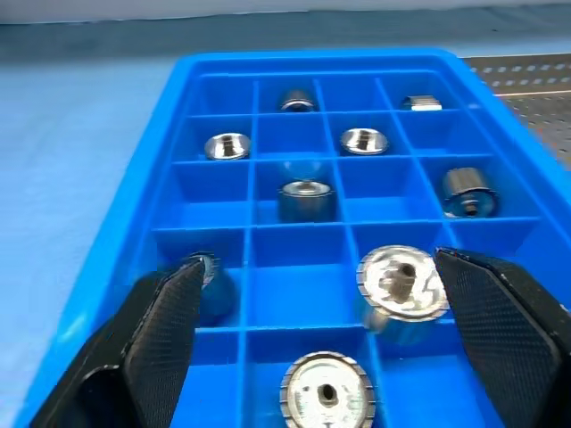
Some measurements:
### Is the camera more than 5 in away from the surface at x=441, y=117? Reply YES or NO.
YES.

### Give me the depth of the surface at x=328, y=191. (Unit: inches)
Depth: 8.3 in.

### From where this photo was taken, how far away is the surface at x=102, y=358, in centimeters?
Looks like 6.1 cm.

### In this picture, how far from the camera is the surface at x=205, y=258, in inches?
I'd say 7.0 in.

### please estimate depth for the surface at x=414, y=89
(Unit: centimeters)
29.2 cm.

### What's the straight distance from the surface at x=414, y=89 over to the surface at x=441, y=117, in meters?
approx 0.045 m

